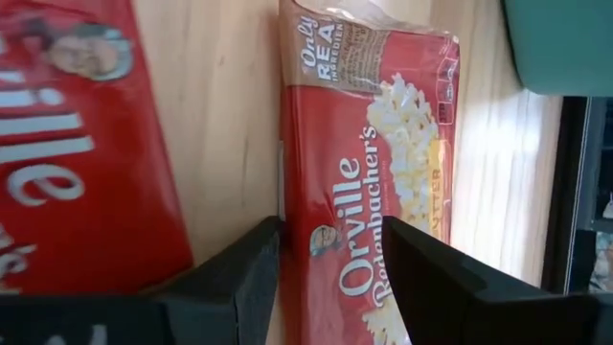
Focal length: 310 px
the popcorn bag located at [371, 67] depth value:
110 mm
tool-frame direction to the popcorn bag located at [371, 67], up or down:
up
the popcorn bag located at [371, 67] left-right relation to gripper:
right
